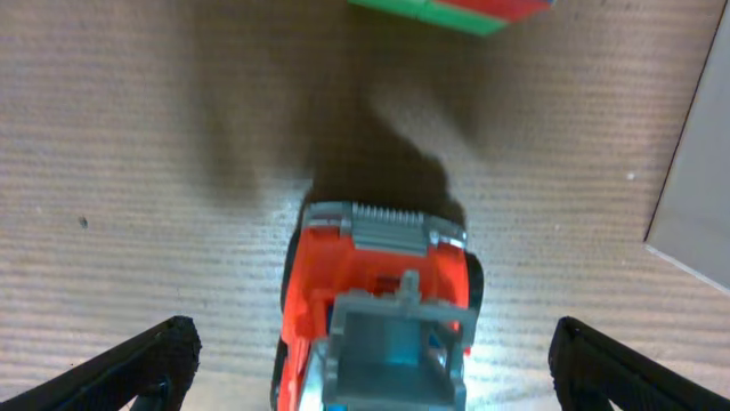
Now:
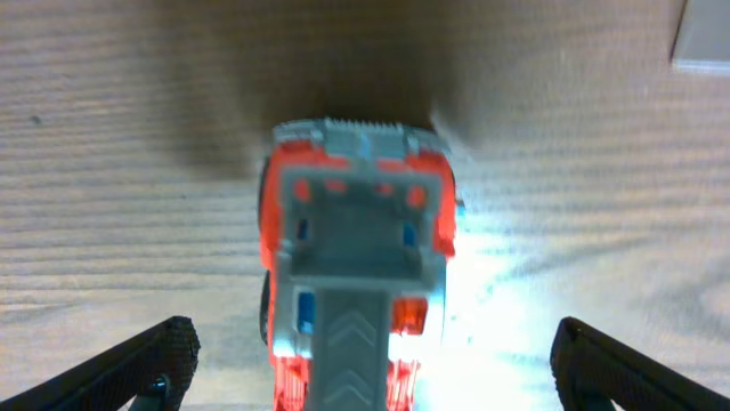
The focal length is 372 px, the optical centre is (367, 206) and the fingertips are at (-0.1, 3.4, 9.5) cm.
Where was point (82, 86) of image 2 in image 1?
[133, 200]
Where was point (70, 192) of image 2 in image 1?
[98, 285]
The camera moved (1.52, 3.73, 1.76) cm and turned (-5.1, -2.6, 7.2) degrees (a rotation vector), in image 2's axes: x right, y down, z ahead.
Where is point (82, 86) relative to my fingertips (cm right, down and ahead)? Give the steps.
Match in image 1: (133, 200)
Lens distortion: small
With the camera's turn undone = (133, 200) rotated by (5.1, 2.6, -7.2) degrees = (154, 195)
Disparity in y = 195 - 86 = 109 px
Pixels from centre = 195 - 206 = -11 px
Depth = (focal length * move down - pixels from centre * move ahead) / disparity = (372 * 3.73 - (-11) * 1.76) / 109 = (1387.56 - (-19.36)) / 109 = 1406.92 / 109 = 12.9 cm
Right of the camera = (x - centre x) * depth / focal length = (82 - 367) * 12.9 / 372 = -9.9 cm
Down from the camera = (y - centre y) * depth / focal length = (86 - 206) * 12.9 / 372 = -4.2 cm
From the fingertips = (right, down, depth) - fingertips = (-9.9, -4.2, 12.9) - (-0.1, 3.4, 9.5) = (-9.8, -7.6, 3.4) cm
Between the fingers? no
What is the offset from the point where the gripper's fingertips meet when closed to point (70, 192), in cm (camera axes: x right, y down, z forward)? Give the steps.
Match in image 1: (98, 285)
Lens distortion: small
With the camera's turn undone = (98, 285) rotated by (5.1, 2.6, -7.2) degrees = (137, 279)
Disparity in y = 279 - 192 = 87 px
Pixels from centre = 279 - 206 = 73 px
Depth = (focal length * move down - pixels from centre * move ahead) / disparity = (372 * 3.73 - 73 * 1.76) / 87 = (1387.56 - 128.48) / 87 = 1259.08 / 87 = 14.5 cm
Right of the camera: about -11.8 cm
Down from the camera: about -0.6 cm
From the fingertips = (right, down, depth) - fingertips = (-11.8, -0.6, 14.5) - (-0.1, 3.4, 9.5) = (-11.7, -4.0, 5.0) cm
Between the fingers? no
